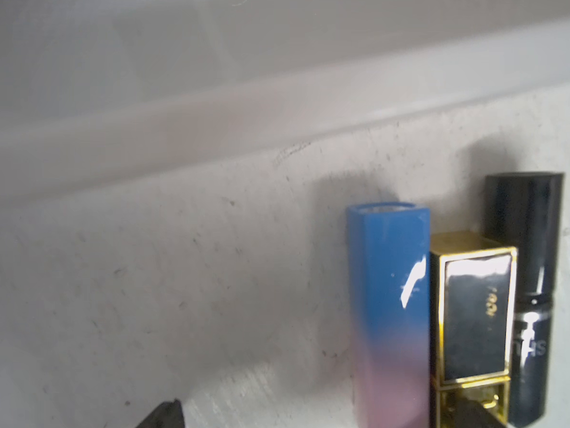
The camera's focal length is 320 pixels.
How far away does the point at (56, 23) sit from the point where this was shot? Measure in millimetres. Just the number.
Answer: 91
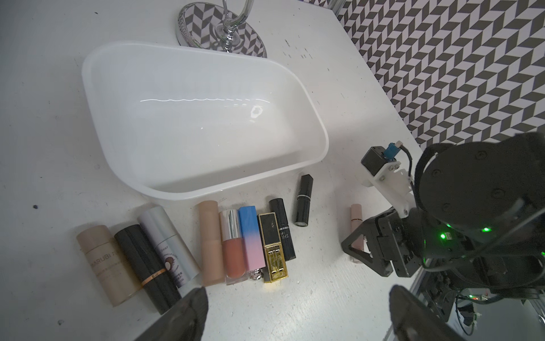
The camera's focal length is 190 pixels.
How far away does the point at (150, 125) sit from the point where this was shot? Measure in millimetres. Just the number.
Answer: 235
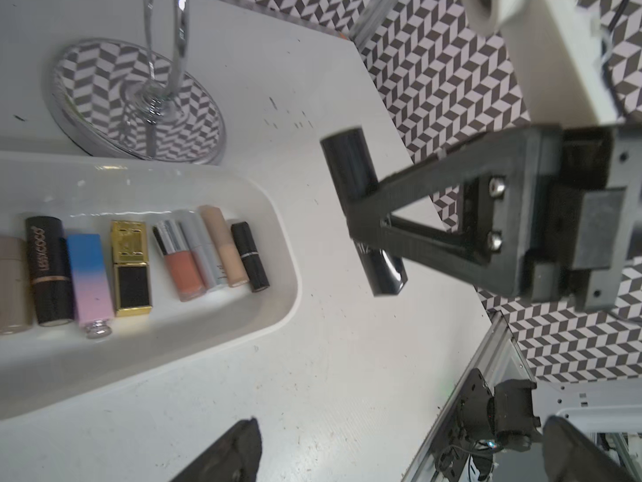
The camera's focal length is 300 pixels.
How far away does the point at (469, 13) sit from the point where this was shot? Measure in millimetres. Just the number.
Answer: 133
